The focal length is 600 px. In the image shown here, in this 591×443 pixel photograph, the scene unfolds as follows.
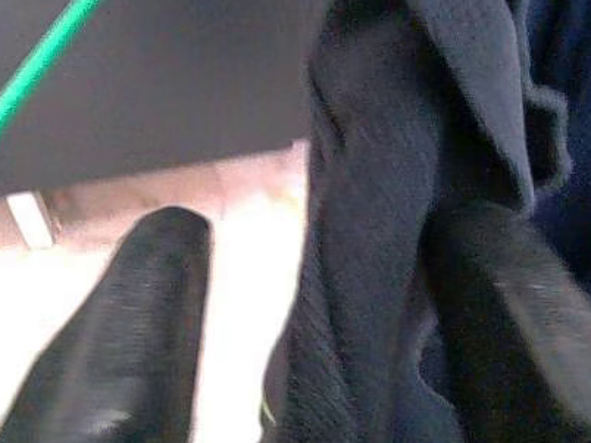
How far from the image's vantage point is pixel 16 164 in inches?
26.16

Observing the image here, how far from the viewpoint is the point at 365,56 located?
90mm

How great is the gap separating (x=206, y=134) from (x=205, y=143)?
15 millimetres

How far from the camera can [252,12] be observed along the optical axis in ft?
1.913

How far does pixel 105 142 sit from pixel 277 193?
0.399 metres

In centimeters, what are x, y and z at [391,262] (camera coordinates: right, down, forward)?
(1.4, 0.6, 8.5)

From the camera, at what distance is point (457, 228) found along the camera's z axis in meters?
0.087

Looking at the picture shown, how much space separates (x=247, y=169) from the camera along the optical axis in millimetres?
1048

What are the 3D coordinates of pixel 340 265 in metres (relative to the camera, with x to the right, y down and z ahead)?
(0.006, 0.006, 0.084)

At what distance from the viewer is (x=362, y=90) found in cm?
8.9

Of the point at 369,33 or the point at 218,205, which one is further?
the point at 218,205

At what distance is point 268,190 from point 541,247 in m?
0.949

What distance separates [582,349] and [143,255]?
52 mm

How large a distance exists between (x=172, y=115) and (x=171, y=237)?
24.00 inches

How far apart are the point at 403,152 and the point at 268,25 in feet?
1.808

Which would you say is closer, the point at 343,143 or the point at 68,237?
the point at 343,143

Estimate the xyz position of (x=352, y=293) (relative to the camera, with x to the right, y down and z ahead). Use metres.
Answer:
(0.008, 0.010, 0.083)

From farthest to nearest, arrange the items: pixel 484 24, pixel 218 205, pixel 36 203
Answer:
1. pixel 218 205
2. pixel 36 203
3. pixel 484 24

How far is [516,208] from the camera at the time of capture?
9.5cm

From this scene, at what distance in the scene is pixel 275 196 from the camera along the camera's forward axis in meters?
1.015

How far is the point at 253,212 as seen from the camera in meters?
0.990

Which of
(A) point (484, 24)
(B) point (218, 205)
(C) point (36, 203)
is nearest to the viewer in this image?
(A) point (484, 24)

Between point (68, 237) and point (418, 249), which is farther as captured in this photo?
point (68, 237)
